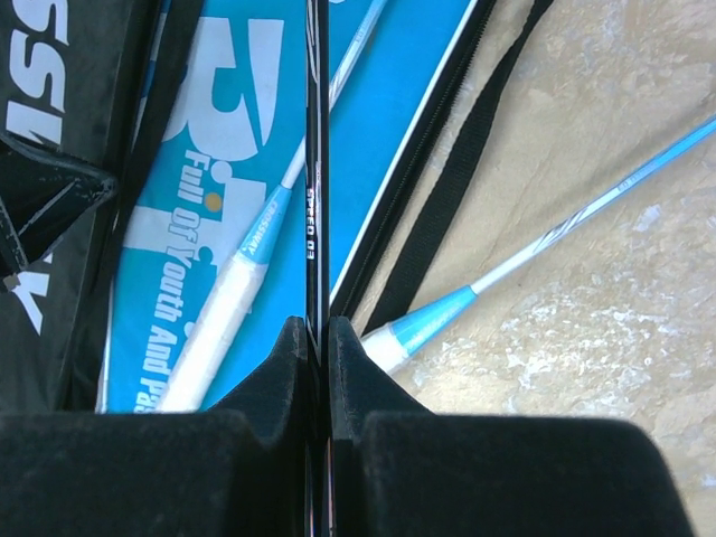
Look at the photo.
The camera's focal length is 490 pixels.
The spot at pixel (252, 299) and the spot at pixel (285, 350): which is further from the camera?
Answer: The spot at pixel (252, 299)
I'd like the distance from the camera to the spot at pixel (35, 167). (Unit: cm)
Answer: About 23.2 cm
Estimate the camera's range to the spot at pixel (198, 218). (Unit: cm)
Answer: About 29.5 cm
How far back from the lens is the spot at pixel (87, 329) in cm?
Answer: About 32.5 cm
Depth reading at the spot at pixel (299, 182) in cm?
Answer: About 27.6 cm
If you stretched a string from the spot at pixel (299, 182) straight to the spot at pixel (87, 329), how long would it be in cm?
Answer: About 18.7 cm
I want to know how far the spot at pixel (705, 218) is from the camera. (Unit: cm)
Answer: About 25.5 cm
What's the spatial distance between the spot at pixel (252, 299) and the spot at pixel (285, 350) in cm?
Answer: About 17.9 cm
